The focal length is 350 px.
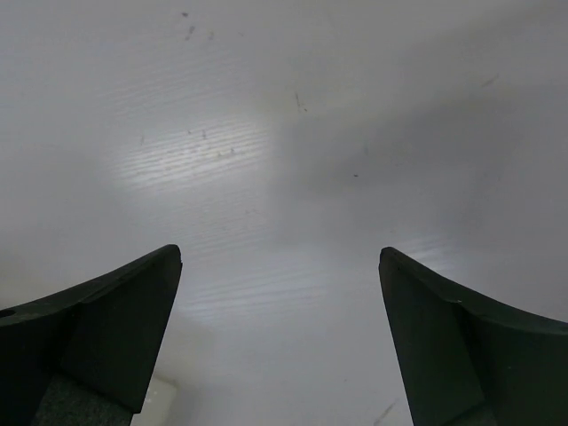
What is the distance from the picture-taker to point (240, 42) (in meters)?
0.228

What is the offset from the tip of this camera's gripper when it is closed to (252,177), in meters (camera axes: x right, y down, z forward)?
(-0.023, -0.043, 0.102)

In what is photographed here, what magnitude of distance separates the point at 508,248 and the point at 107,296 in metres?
0.256

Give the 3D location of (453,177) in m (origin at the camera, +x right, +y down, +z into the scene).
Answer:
(0.111, -0.022, 0.238)

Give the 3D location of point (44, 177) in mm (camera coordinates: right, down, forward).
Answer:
(-191, -25, 266)

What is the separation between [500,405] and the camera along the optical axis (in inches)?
2.62

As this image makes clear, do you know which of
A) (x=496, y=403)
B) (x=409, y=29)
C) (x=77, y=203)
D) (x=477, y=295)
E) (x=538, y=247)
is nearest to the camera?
(x=496, y=403)

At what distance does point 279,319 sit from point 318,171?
4.83 inches

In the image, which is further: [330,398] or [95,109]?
[330,398]

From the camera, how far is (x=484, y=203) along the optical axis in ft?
0.790

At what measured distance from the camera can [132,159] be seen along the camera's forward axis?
256mm

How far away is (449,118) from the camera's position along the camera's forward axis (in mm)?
229

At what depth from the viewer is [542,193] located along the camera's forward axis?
235 millimetres

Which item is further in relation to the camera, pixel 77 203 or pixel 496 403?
pixel 77 203

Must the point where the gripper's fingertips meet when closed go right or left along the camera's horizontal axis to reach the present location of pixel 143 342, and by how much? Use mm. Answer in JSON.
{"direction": "left", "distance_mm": 43}

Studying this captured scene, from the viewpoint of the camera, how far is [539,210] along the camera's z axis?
0.239 m

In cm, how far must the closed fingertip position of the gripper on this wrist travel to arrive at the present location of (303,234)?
11.1

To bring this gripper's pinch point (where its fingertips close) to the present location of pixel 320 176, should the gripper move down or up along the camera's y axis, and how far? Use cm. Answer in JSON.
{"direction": "up", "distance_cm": 4.3}

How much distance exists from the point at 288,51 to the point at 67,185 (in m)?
0.196

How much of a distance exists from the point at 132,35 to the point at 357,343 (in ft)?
0.920

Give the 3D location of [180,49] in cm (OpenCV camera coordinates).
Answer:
(-7.5, -10.8, 23.3)

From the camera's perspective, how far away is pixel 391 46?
22.1 cm

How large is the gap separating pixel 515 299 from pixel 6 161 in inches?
15.77

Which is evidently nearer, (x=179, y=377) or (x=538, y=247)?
(x=538, y=247)

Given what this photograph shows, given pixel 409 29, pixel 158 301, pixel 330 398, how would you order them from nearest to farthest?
pixel 158 301
pixel 409 29
pixel 330 398

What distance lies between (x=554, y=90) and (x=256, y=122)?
7.58 inches

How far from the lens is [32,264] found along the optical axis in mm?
288
